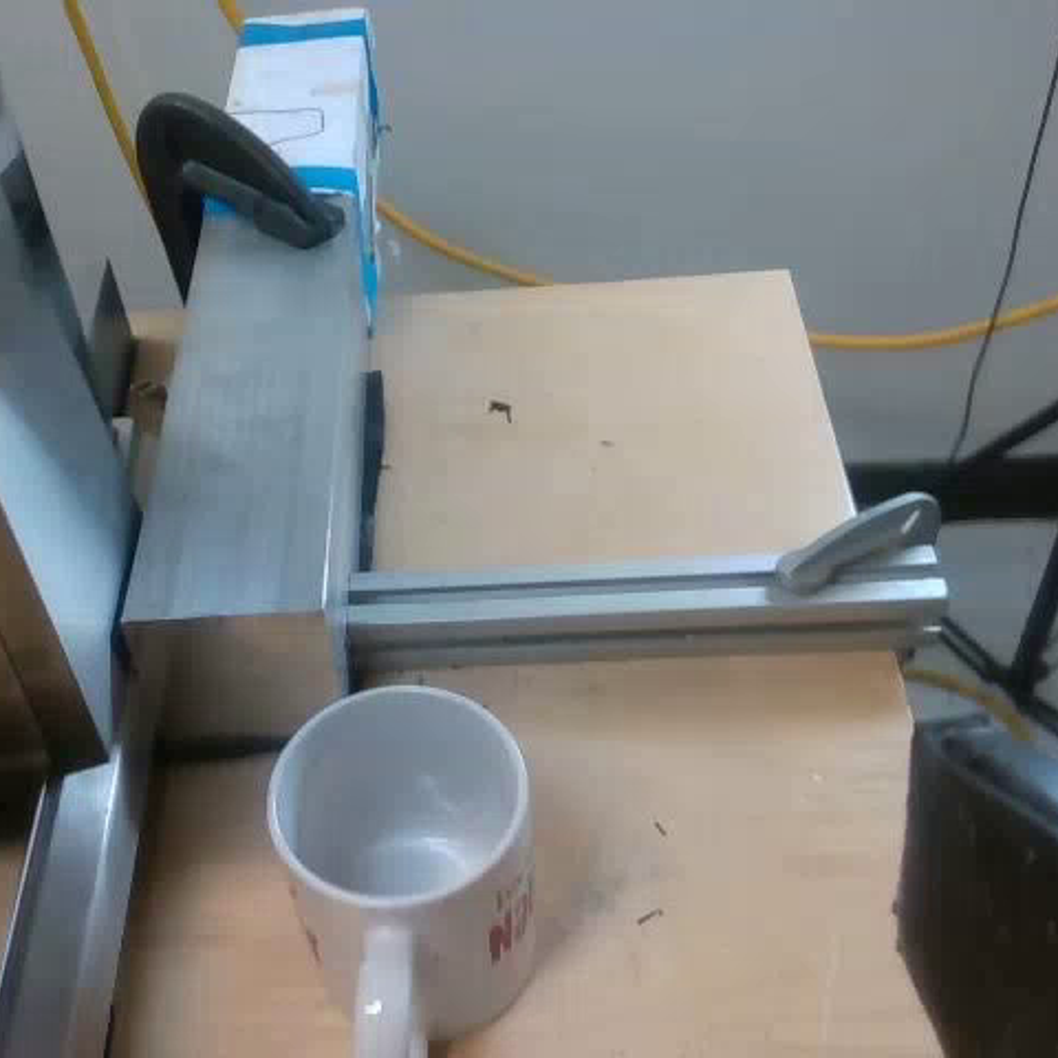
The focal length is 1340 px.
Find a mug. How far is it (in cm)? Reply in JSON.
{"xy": [404, 812], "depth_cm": 46.6}
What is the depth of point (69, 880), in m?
0.445
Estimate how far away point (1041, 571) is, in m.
1.383
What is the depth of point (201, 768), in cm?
53.5
